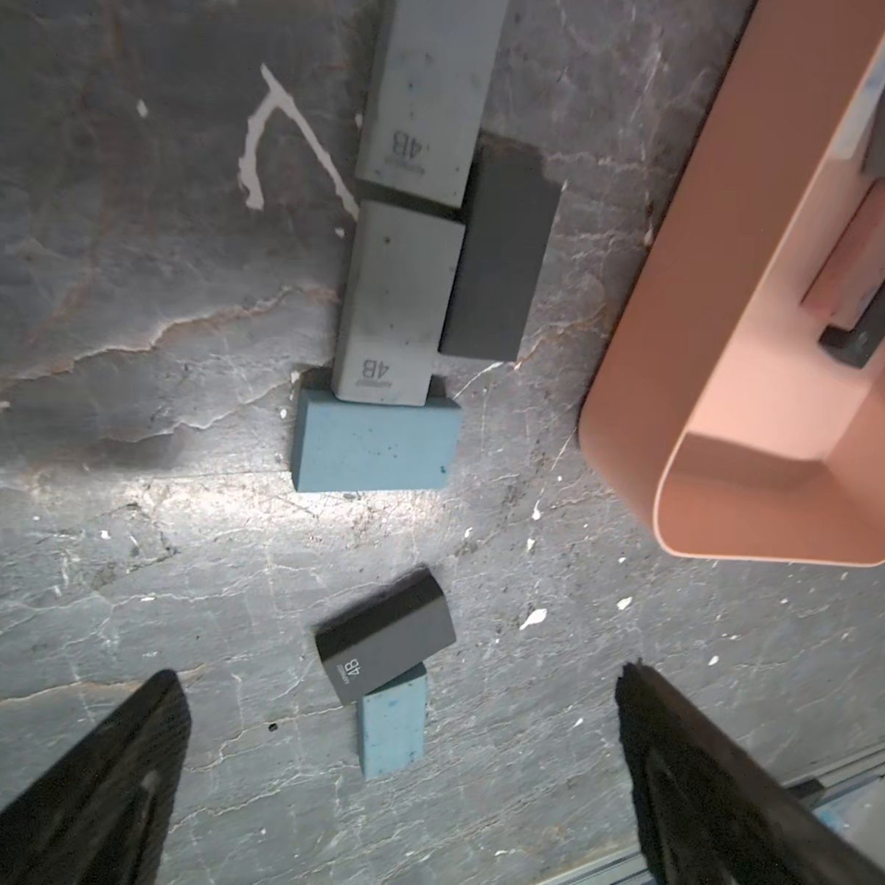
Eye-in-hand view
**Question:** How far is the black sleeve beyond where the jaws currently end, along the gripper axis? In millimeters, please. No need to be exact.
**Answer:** 52

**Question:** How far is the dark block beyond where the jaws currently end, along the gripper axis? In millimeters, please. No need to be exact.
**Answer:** 67

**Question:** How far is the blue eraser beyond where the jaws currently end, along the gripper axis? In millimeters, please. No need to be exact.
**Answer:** 53

